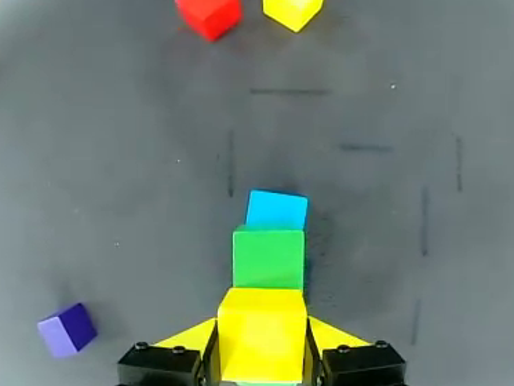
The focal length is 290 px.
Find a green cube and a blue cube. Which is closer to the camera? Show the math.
Green cube: pixel (268, 257), depth ~ 12.1 cm
Blue cube: pixel (270, 208), depth ~ 14.9 cm
Compare the depths: 12.1 < 14.9
Closer to the camera: green cube
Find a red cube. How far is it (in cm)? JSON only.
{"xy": [210, 4], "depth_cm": 14.0}
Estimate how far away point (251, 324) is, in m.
0.093
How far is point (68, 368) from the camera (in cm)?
18.4
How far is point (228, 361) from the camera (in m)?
0.093
